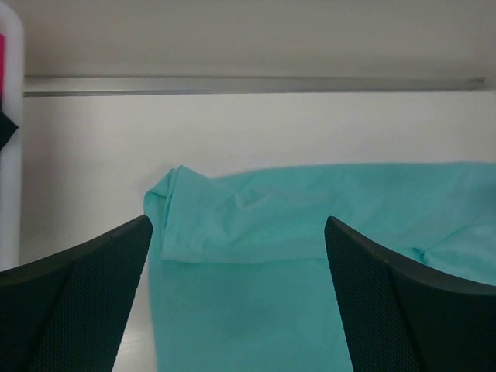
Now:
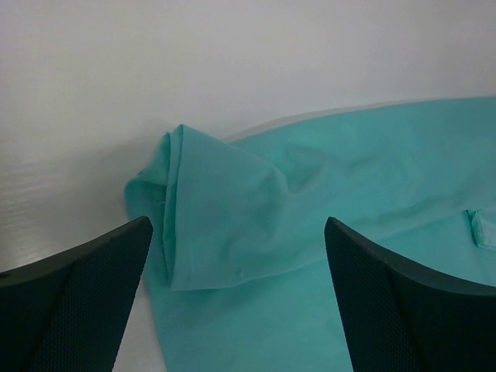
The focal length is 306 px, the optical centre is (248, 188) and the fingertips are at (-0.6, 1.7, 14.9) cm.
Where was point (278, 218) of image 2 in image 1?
[235, 224]
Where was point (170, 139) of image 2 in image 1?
[172, 172]
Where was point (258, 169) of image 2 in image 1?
[225, 193]
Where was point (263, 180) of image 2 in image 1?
[227, 199]
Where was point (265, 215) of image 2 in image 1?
[226, 222]
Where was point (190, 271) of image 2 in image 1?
[172, 248]
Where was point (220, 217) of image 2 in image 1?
[196, 218]
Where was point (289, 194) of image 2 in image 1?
[241, 208]
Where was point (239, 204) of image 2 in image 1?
[209, 213]
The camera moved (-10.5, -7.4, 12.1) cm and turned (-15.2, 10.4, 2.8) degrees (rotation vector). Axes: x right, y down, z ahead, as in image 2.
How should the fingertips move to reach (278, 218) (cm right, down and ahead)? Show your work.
In image 1: (235, 224)
Lens distortion: small
With the camera's turn undone = (235, 224) rotated by (15.2, -10.4, -2.8) degrees = (178, 144)
Disparity in x = 178 − 278 = -100 px
Pixels from centre = 178 − 248 = -70 px
Depth = (focal length × move right − pixels from centre × move ahead) / disparity = (306 × (-10.5) − (-70) × 12.1) / (-100) = (-3213 − (-847)) / (-100) = -2366 / (-100) = 23.7 cm
Right of the camera = (x − centre x) × depth / focal length = (278 − 248) × 23.7 / 306 = 2.3 cm
Down from the camera = (y − centre y) × depth / focal length = (218 − 188) × 23.7 / 306 = 2.3 cm
From the fingertips = (right, down, depth) − fingertips = (2.3, 2.3, 23.7) − (-0.6, 1.7, 14.9) = (2.9, 0.6, 8.8) cm
Between the fingers? no
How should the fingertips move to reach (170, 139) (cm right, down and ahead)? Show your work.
In image 1: (172, 172)
Lens distortion: small
With the camera's turn undone = (172, 172) rotated by (15.2, -10.4, -2.8) degrees = (101, 89)
Disparity in x = 101 − 170 = -69 px
Pixels from centre = 101 − 248 = -147 px
Depth = (focal length × move right − pixels from centre × move ahead) / disparity = (306 × (-10.5) − (-147) × 12.1) / (-69) = (-3213 − (-1778.7)) / (-69) = -1434.3 / (-69) = 20.8 cm
Right of the camera = (x − centre x) × depth / focal length = (170 − 248) × 20.8 / 306 = -5.3 cm
Down from the camera = (y − centre y) × depth / focal length = (139 − 188) × 20.8 / 306 = -3.3 cm
From the fingertips = (right, down, depth) − fingertips = (-5.3, -3.3, 20.8) − (-0.6, 1.7, 14.9) = (-4.7, -5.0, 5.9) cm
Between the fingers? no
